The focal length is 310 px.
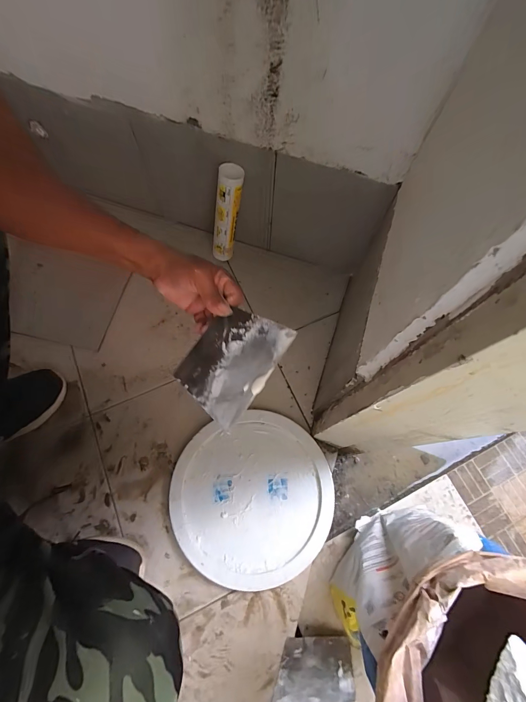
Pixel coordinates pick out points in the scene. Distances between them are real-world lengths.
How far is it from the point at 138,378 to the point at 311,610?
1.859 ft

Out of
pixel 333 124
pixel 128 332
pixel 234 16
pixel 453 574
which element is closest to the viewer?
pixel 453 574

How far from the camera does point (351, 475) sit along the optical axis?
2.283ft

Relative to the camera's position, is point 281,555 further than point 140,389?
No

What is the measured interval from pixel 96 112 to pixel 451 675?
1171 mm

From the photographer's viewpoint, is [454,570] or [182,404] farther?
[182,404]

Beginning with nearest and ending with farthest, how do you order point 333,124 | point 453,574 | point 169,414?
point 453,574 → point 333,124 → point 169,414

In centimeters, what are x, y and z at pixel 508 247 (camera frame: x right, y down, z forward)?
(12.9, -5.5, 16.5)

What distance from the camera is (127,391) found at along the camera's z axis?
26.76 inches

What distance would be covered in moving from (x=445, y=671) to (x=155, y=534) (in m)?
0.511

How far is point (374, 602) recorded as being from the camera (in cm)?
43.4

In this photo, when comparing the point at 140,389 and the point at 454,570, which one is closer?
the point at 454,570

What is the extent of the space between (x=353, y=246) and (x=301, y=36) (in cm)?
39.8

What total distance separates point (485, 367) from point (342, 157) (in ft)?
1.633

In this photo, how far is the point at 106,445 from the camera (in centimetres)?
64.4

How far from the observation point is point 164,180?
763mm

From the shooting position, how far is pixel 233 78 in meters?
0.482

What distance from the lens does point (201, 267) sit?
40.3 centimetres

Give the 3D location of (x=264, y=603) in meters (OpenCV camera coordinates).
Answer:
(0.003, 0.444, 0.550)

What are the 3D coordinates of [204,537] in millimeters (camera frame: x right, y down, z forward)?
(-108, 340, 572)

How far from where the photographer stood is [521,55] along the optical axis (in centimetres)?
36.0

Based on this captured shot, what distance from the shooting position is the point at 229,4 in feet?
1.338

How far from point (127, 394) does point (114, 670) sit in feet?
1.711
